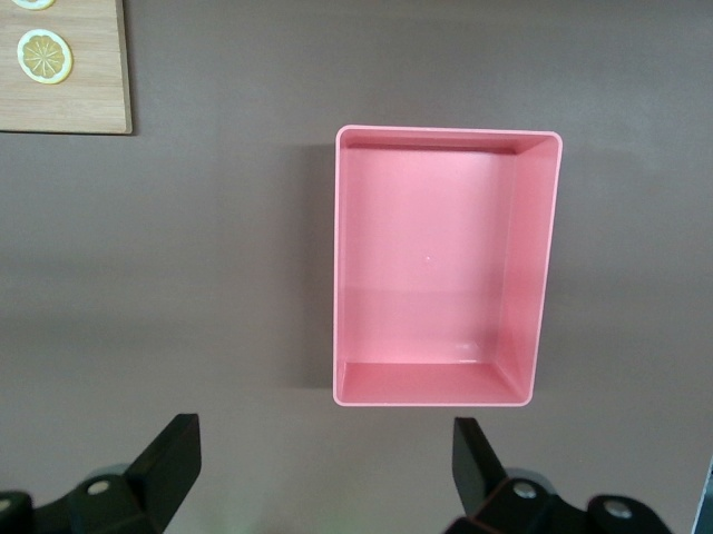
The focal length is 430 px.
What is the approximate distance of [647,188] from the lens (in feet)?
1.862

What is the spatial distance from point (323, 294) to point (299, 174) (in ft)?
0.531

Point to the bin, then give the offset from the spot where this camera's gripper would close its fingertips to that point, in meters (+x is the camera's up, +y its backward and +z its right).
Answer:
[439,268], offset (0.060, -0.419, 0.119)

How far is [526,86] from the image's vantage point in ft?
1.758

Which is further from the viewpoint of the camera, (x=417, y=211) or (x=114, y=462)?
(x=114, y=462)

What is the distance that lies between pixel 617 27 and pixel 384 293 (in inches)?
17.29

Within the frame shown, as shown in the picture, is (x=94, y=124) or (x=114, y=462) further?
(x=114, y=462)

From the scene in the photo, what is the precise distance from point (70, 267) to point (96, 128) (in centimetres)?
18.6

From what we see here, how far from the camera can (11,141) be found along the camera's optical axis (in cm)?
53.0

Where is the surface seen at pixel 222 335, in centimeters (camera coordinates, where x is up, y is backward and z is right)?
(-9.2, -59.3, -18.9)

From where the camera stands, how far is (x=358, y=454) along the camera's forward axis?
0.640m

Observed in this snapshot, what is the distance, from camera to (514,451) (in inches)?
25.43

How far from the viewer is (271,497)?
0.652 metres

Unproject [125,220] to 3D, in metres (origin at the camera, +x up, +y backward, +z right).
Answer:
(0.062, -0.556, -0.304)

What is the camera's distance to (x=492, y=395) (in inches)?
21.02

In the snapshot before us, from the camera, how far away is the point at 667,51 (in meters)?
0.531

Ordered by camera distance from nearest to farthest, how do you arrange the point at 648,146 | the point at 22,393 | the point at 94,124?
the point at 94,124 → the point at 648,146 → the point at 22,393

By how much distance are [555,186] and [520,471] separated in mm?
437
